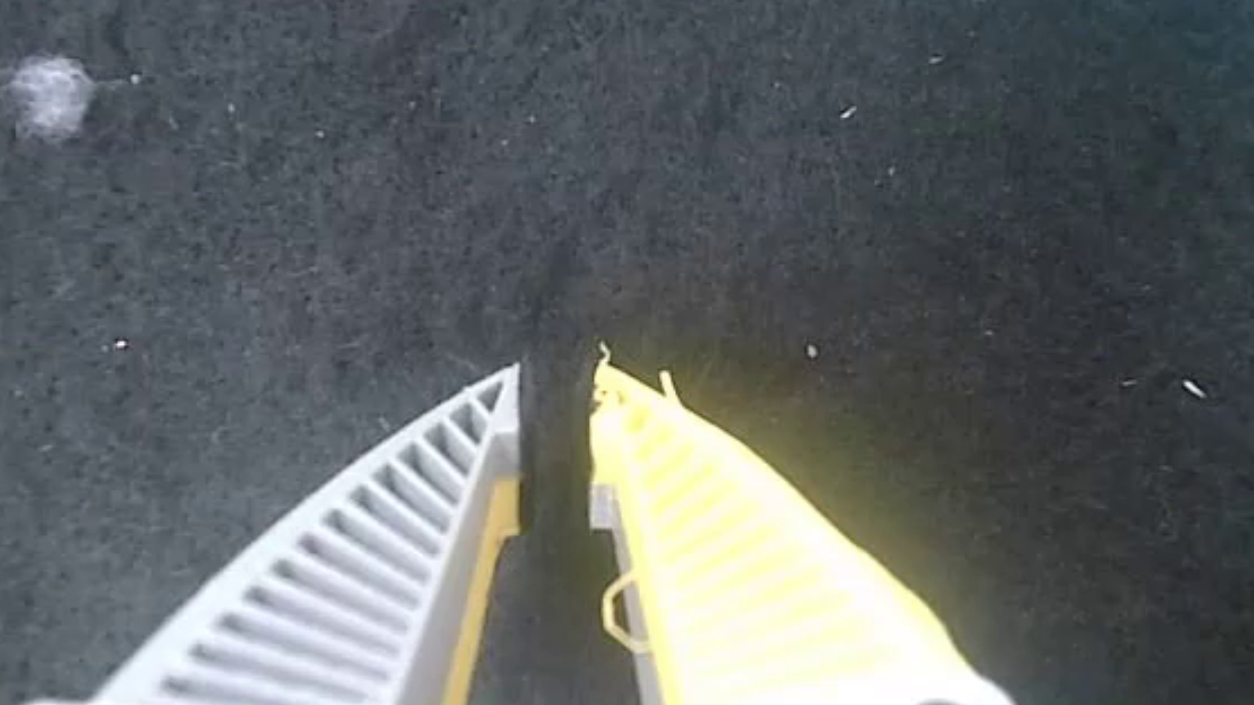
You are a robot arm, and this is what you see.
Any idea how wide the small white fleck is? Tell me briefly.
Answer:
I'd estimate 0.011 m.
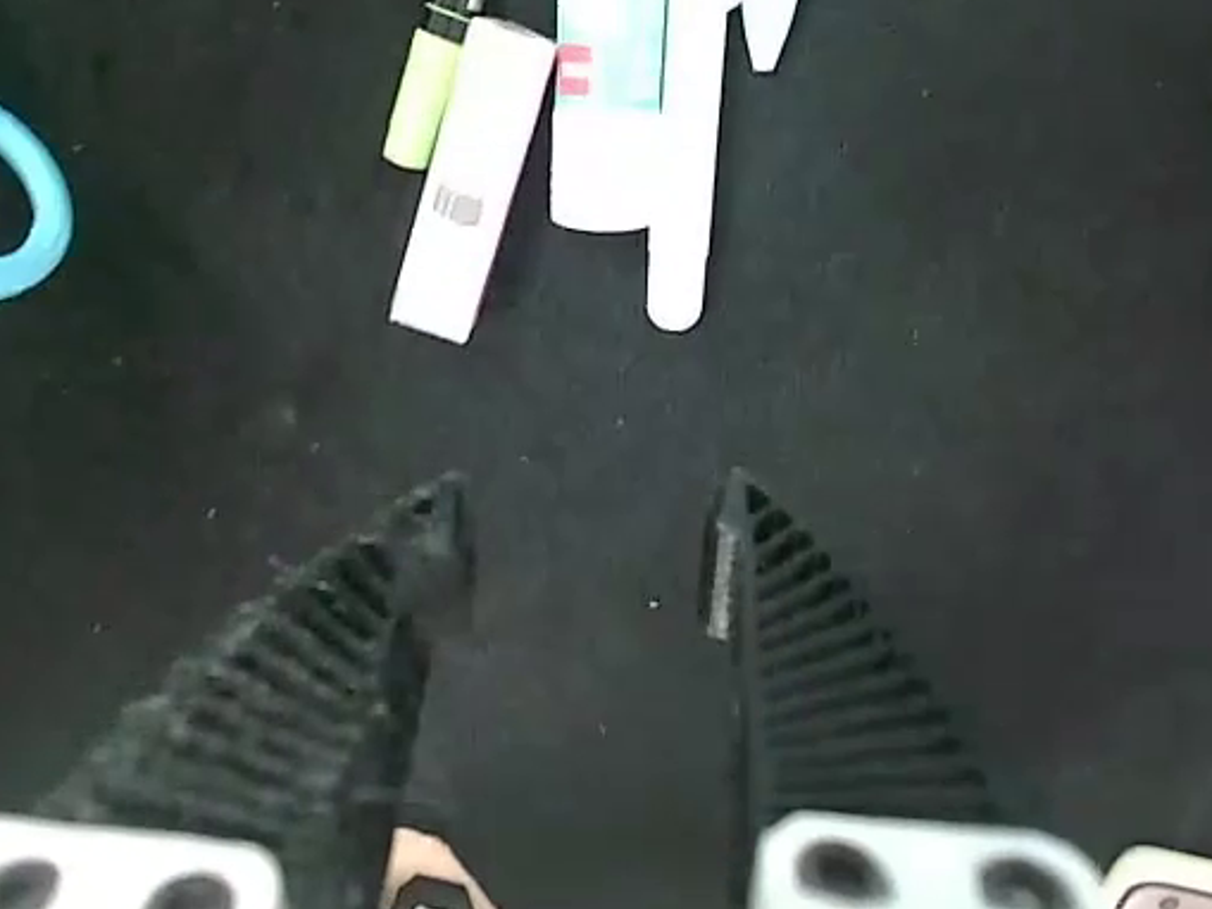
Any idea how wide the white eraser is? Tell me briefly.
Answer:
I'd estimate 0.017 m.
